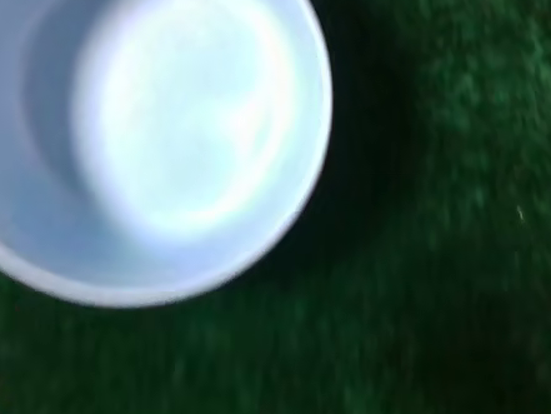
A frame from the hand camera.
Let me know the depth of the bowl at 119,93. Answer in a sentence. (Use not visible if it's out of view.) I'd estimate 25.8 centimetres.
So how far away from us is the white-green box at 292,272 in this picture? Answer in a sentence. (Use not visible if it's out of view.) not visible
What is the direct line distance between the point at 507,214 and the point at 402,111? Tell me briefly. About 5.2 centimetres.
